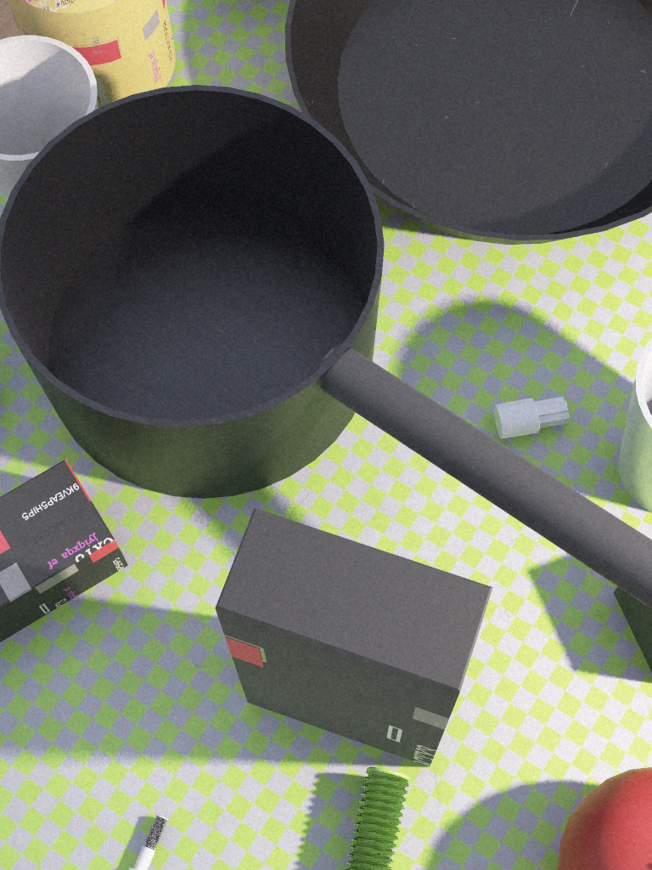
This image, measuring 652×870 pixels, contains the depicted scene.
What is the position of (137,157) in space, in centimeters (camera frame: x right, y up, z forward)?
(-9.2, 13.4, 64.8)

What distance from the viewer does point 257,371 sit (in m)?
0.66

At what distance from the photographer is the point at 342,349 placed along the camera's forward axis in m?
0.56

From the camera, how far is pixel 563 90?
719mm

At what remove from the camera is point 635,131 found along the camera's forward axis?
0.71m

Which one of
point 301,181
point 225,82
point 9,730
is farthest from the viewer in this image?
point 225,82

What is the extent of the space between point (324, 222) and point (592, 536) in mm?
239

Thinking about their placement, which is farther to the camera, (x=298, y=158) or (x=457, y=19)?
(x=457, y=19)

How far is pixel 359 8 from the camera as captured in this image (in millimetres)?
738

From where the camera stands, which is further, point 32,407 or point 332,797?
point 32,407

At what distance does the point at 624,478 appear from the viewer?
631 millimetres

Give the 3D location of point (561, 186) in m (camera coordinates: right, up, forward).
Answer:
(0.123, 0.129, 0.697)

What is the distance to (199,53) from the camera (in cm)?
73.7

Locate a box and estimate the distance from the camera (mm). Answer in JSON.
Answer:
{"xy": [349, 635], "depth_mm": 444}

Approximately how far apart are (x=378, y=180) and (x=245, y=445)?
0.19m

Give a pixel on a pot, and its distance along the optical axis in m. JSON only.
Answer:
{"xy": [235, 308], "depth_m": 0.672}

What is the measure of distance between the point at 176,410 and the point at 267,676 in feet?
0.56

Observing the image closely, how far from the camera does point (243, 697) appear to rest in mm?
602

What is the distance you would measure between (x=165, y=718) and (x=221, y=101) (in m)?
0.28
